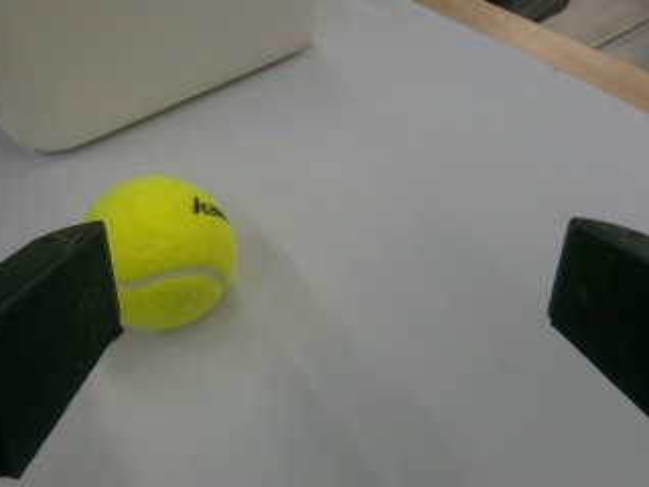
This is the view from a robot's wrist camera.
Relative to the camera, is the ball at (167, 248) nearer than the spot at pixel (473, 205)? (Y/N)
Y
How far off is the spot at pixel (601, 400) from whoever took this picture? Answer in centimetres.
19.4 centimetres
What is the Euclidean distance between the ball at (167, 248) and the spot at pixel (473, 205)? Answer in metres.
0.179 metres
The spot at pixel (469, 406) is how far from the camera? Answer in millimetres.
190 millimetres
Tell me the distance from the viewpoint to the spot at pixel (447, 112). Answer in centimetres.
31.9 centimetres
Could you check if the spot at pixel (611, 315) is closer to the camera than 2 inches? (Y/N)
N
